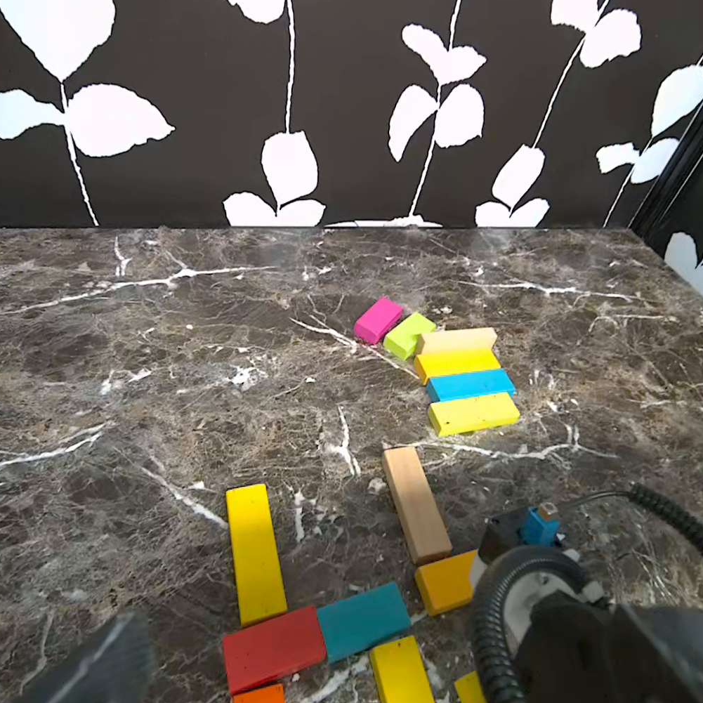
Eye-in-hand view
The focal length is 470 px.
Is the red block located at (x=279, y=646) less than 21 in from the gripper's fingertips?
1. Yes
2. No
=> 1. Yes
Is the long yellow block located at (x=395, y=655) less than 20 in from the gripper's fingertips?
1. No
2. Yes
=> 2. Yes
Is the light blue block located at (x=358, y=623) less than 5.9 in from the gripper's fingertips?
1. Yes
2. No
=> 2. No
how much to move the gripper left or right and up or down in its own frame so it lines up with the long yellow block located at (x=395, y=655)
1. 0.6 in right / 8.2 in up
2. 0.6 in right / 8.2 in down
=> 2. 0.6 in right / 8.2 in down
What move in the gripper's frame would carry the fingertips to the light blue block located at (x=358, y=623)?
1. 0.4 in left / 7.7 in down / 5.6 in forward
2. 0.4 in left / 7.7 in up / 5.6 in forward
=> 1. 0.4 in left / 7.7 in down / 5.6 in forward
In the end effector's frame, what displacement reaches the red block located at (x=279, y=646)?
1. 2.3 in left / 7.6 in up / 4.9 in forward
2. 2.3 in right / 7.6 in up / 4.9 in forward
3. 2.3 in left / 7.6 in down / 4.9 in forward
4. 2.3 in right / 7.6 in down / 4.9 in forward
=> 3. 2.3 in left / 7.6 in down / 4.9 in forward
